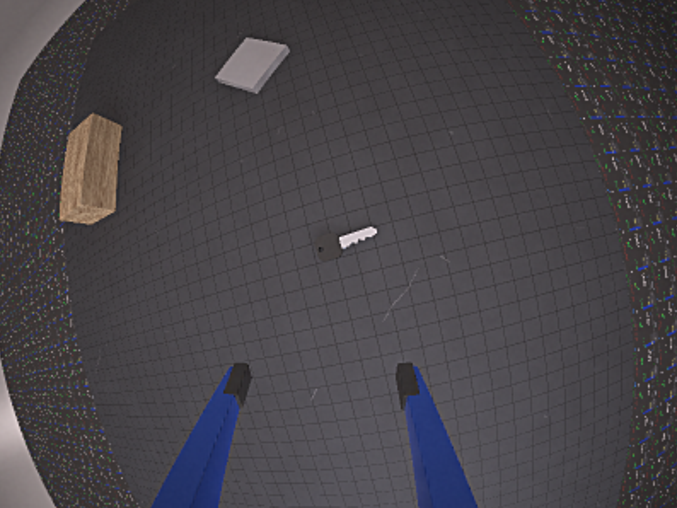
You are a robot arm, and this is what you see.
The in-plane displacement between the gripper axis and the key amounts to 5 mm to the right and 10 mm up.
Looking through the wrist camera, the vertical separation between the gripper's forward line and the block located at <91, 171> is 88 mm up.
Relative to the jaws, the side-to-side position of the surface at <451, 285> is 85 mm to the right.
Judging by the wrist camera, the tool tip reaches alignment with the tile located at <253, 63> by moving up.
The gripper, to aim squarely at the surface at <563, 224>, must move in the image up.
